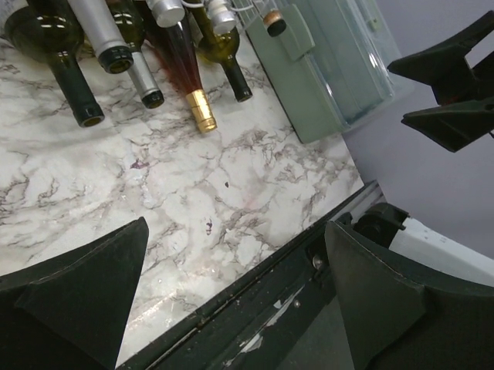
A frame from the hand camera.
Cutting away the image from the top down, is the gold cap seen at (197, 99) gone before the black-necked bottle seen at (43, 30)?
no
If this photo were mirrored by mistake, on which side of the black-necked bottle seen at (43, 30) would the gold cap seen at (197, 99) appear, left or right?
left
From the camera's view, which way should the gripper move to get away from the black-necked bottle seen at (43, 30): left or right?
right
